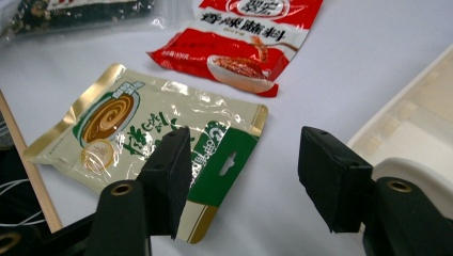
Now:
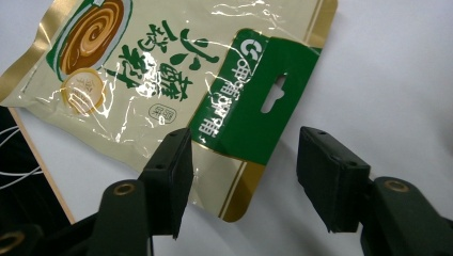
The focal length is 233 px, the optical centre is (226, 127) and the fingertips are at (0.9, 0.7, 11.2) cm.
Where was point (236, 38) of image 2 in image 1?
[207, 126]
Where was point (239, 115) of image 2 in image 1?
[205, 176]
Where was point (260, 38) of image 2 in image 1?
[222, 127]
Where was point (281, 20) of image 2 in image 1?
[235, 117]
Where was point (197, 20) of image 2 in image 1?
[182, 113]
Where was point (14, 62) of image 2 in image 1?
[46, 131]
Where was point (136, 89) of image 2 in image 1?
[136, 155]
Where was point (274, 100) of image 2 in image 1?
[227, 167]
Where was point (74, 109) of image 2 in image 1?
[88, 167]
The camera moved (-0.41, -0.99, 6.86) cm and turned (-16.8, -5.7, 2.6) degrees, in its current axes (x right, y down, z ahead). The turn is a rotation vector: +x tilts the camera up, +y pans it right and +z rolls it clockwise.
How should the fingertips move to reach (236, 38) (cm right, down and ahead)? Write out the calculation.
In image 1: (207, 126)
Lens distortion: small
Corrected for the turn = (207, 126) rotated by (16.8, 5.7, -2.6) degrees = (228, 56)
Shift in y = 56 − 38 = 18 px
Pixels from centre = 56 − 127 = -71 px
Depth = (focal length × move down − pixels from centre × move ahead) ÷ shift = (233 × (-0.99) − (-71) × 6.86) ÷ 18 = (-230.67 − (-487.06)) ÷ 18 = 256.39 ÷ 18 = 14.2 cm
Right of the camera = (x − centre x) × depth ÷ focal length = (236 − 226) × 14.2 ÷ 233 = 0.6 cm
Down from the camera = (y − centre y) × depth ÷ focal length = (38 − 127) × 14.2 ÷ 233 = -5.4 cm
Offset = (right, down, depth) − fingertips = (0.6, -5.4, 14.2) − (0.9, 0.7, 11.2) = (-0.3, -6.1, 3.0) cm
Would closing now pinch that exact spot? no
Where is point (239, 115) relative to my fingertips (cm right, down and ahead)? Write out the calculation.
In image 1: (205, 176)
Lens distortion: small
Corrected for the turn = (205, 176) rotated by (16.8, 5.7, -2.6) degrees = (229, 107)
Shift in x = 229 − 239 = -10 px
Pixels from centre = 229 − 226 = 3 px
Depth = (focal length × move right − pixels from centre × move ahead) ÷ shift = (233 × (-0.41) − 3 × 6.86) ÷ (-10) = (-95.53 − 20.58) ÷ (-10) = -116.11 ÷ (-10) = 11.6 cm
Right of the camera = (x − centre x) × depth ÷ focal length = (239 − 226) × 11.6 ÷ 233 = 0.6 cm
Down from the camera = (y − centre y) × depth ÷ focal length = (115 − 127) × 11.6 ÷ 233 = -0.6 cm
Offset = (right, down, depth) − fingertips = (0.6, -0.6, 11.6) − (0.9, 0.7, 11.2) = (-0.3, -1.3, 0.4) cm
Would closing now pinch that exact spot? maybe
